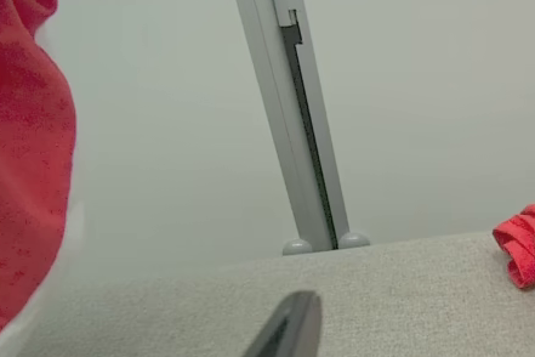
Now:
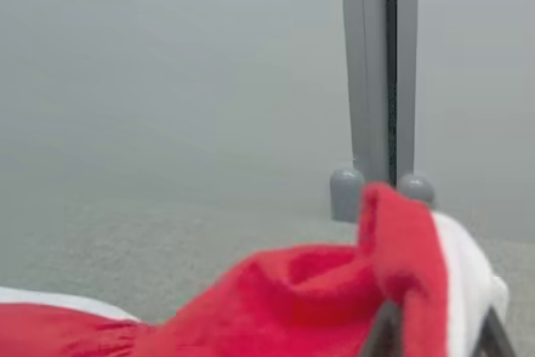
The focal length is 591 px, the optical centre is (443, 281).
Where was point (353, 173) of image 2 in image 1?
[300, 243]
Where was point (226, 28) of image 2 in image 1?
[176, 150]
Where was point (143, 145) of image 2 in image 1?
[119, 262]
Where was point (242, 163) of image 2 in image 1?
[206, 258]
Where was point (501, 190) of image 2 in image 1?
[424, 229]
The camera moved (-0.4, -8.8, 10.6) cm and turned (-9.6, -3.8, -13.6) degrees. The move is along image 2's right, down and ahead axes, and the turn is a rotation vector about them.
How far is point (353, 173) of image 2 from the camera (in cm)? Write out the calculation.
Match in image 1: (300, 243)
Lens distortion: small
Corrected for the turn = (300, 243) rotated by (9.6, 3.8, 13.6) degrees = (362, 115)
Parallax in y = 115 - 173 = -58 px
Pixels from centre = 115 - 281 = -166 px
Depth = (focal length × move down - pixels from centre × move ahead) / parallax = (591 × (-8.8) - (-166) × 10.6) / (-58) = (-5200.8 - (-1759.6)) / (-58) = -3441.2 / (-58) = 59.3 cm
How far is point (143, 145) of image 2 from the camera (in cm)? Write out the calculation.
Match in image 1: (119, 262)
Lens distortion: small
Corrected for the turn = (119, 262) rotated by (9.6, 3.8, 13.6) degrees = (184, 93)
Parallax in y = 93 - 145 = -52 px
Pixels from centre = 93 - 281 = -188 px
Depth = (focal length × move down - pixels from centre × move ahead) / parallax = (591 × (-8.8) - (-188) × 10.6) / (-52) = (-5200.8 - (-1992.8)) / (-52) = -3208 / (-52) = 61.7 cm
